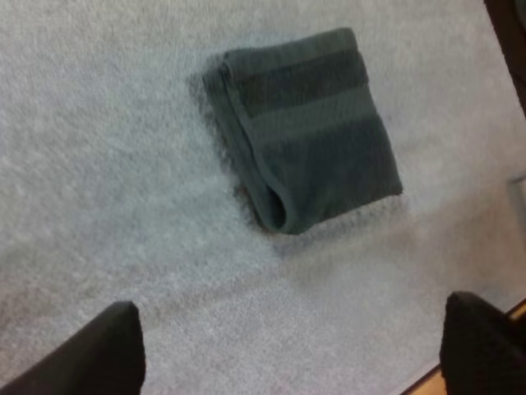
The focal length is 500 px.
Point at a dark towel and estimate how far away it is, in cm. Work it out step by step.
Location: (302, 127)
Opposite edges: (274, 46), (335, 215)
Span in the image = √((335 − 274)² + (215 − 46)²) = 180 px
Physical span ≈ 14.4 cm
Depth = focal length × physical span ÷ span in the image = 500 × 14.4 ÷ 180 = 40.0 cm
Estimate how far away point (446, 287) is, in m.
0.48
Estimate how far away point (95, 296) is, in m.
0.30
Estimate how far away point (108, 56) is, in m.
0.34
